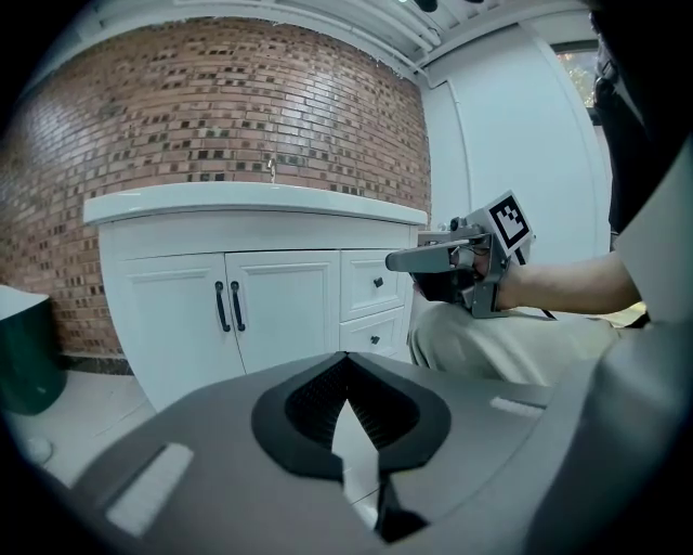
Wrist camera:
Give a pixel on any handles, and its distance along the optical axis in centimeters.
<237, 305>, 33.4 centimeters
Tell me the distance between the spot at <357, 164> and the spot at <201, 268>. Give it in centimeters.
around 104.2 centimeters
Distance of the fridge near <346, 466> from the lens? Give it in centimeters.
I can't tell, because I don't see any fridge.
